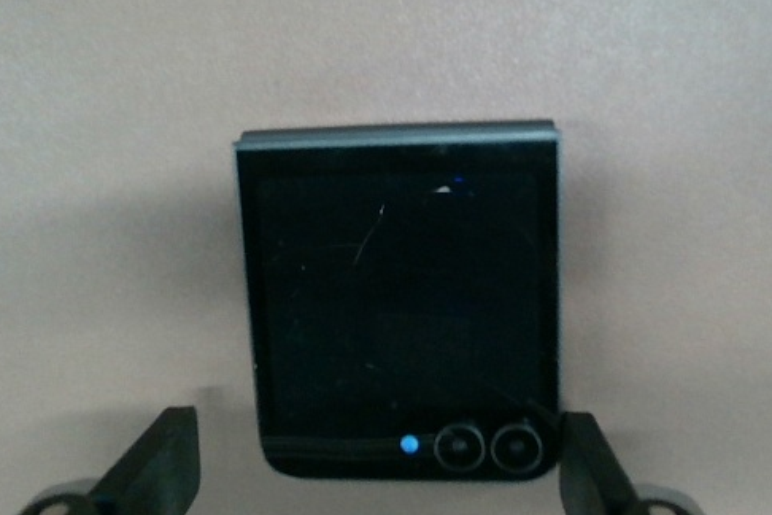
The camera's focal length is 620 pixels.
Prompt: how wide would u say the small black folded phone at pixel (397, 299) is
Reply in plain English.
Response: To grasp the small black folded phone at pixel (397, 299), the gripper must open about 2.8 inches.

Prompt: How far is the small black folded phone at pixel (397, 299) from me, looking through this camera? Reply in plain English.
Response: The camera is separated from the small black folded phone at pixel (397, 299) by 5.5 inches.

